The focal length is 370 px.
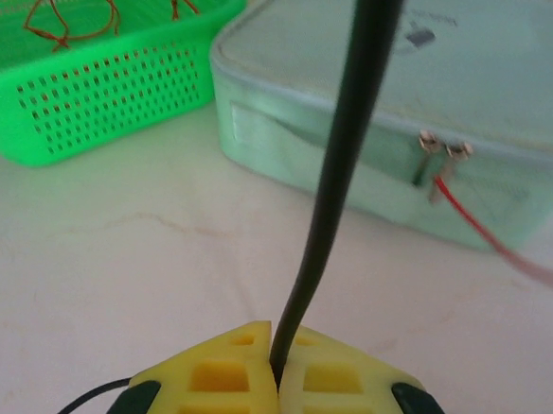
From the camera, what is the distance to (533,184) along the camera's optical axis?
202 millimetres

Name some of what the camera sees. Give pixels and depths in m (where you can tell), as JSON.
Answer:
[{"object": "green basket", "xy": [112, 87], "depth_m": 0.270}, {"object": "black cable", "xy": [343, 172]}]

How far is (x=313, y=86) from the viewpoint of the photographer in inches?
8.87

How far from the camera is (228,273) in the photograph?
0.787 ft

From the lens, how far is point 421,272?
241 millimetres

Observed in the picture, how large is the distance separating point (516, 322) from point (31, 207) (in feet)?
1.111

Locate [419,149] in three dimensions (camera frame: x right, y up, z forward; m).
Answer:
(0.080, 0.032, 0.209)

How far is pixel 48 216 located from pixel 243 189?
146 millimetres

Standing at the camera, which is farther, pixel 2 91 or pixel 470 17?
pixel 470 17

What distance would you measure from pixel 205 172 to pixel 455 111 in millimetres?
186

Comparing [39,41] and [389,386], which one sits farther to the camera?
[39,41]

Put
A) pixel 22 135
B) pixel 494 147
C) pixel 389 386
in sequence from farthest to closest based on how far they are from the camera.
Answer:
1. pixel 22 135
2. pixel 494 147
3. pixel 389 386

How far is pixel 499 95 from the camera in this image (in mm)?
219

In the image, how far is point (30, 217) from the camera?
270 mm

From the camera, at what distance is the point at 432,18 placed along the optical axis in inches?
11.33

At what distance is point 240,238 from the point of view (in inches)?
10.17

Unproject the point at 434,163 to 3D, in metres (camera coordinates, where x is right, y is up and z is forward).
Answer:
(0.088, 0.024, 0.209)

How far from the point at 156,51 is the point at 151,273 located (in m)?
0.158
